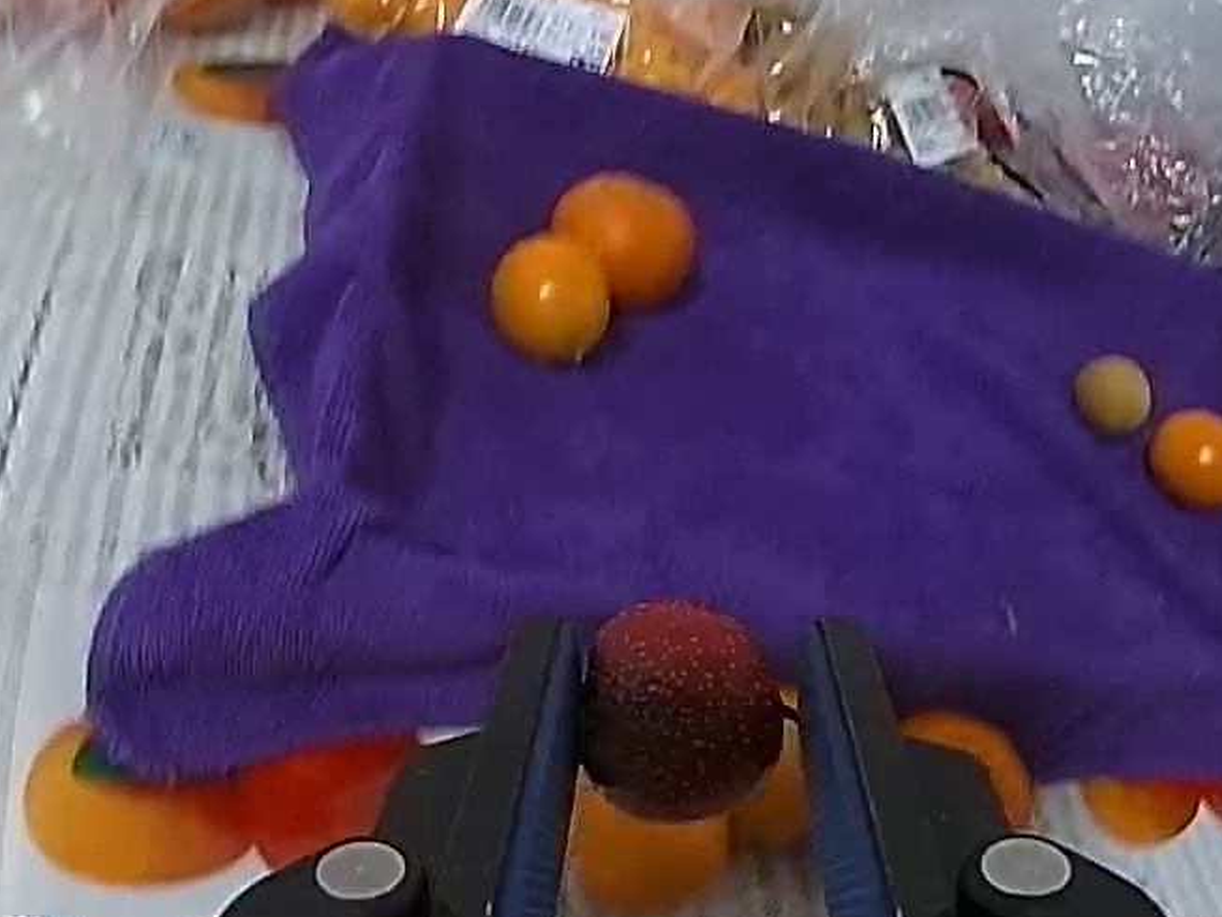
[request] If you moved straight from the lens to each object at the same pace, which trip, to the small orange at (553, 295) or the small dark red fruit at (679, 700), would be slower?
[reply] the small orange
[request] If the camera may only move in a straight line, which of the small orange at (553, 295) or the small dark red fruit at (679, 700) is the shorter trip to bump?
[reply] the small dark red fruit
